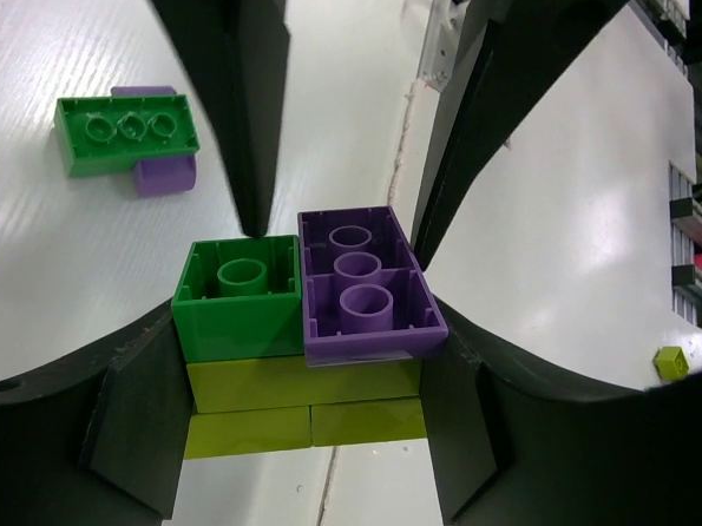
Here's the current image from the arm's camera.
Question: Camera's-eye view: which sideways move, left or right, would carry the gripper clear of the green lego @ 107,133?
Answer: right

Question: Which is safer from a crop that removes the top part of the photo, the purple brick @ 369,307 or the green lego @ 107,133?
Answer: the purple brick

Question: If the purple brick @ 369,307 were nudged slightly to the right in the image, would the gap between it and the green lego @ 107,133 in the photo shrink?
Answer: no

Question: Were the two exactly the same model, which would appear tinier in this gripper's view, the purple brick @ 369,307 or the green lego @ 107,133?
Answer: the green lego

